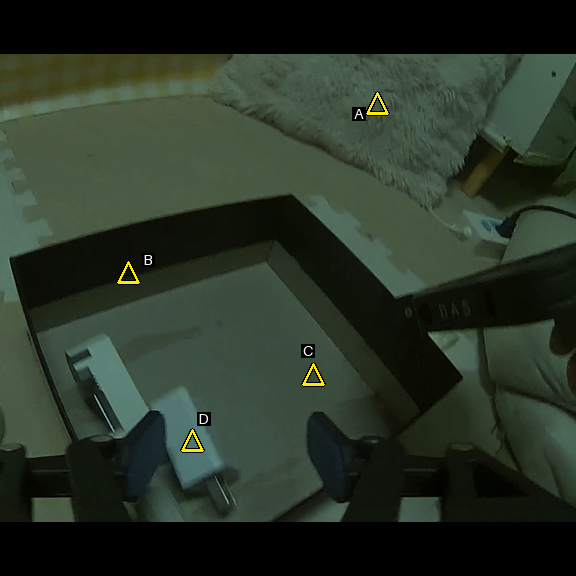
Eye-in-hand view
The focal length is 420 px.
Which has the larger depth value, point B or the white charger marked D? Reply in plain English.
The more distant is point B.
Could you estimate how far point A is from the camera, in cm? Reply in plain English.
About 47.2 cm from the camera.
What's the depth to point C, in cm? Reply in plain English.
Maybe 27.3 cm.
